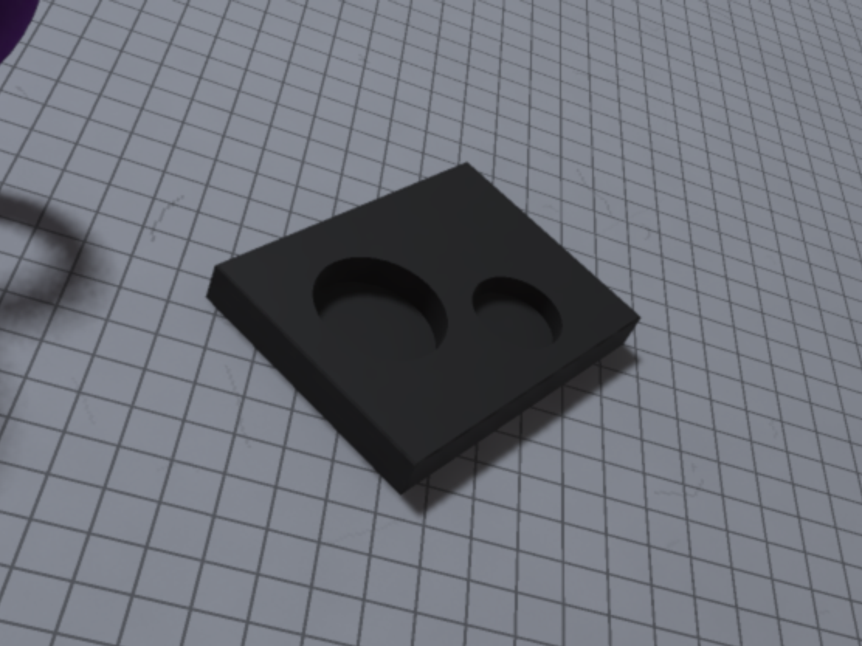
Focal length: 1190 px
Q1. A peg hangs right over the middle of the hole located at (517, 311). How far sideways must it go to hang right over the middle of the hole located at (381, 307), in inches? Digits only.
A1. 1.5

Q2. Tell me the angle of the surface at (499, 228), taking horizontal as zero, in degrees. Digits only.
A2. 0

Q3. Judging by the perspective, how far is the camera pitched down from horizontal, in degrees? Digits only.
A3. 42

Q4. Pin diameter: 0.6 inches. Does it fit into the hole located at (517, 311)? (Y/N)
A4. Y

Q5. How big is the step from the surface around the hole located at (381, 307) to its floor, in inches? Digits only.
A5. 0.4

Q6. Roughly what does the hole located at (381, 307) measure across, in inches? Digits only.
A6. 1.3

